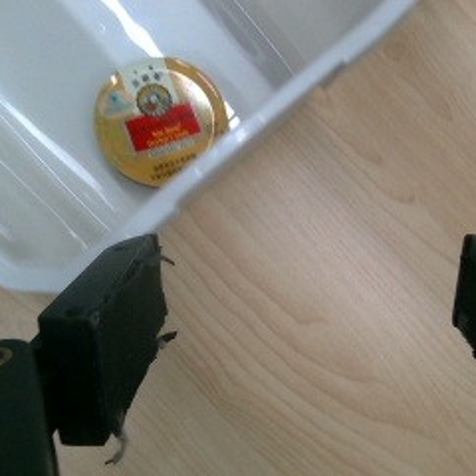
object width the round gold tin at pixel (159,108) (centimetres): 6.8
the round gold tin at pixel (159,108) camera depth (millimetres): 228
